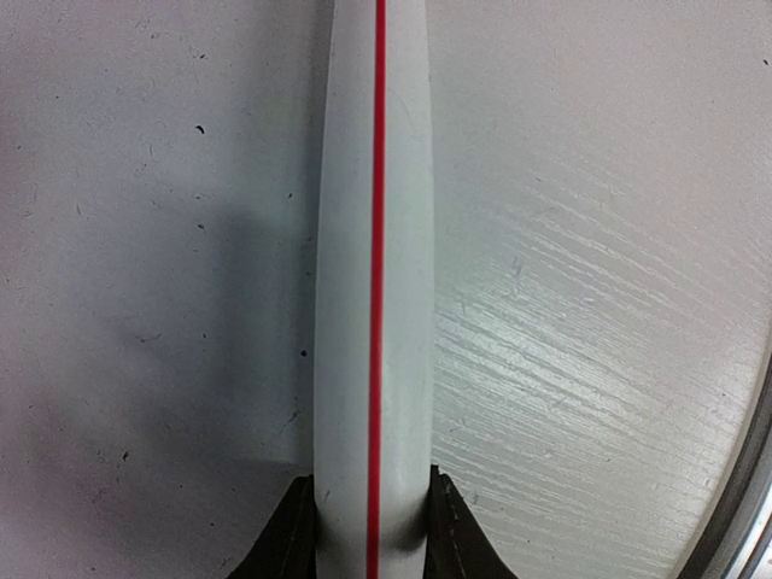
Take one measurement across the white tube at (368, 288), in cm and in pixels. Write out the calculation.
Real size ≈ 2.5 cm
Endpoints: (317, 288), (433, 290)
Apparent size = √((433 - 317)² + (290 - 288)²) = 116 px
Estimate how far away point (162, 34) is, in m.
0.109
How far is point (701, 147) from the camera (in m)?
0.104
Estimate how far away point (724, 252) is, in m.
0.100
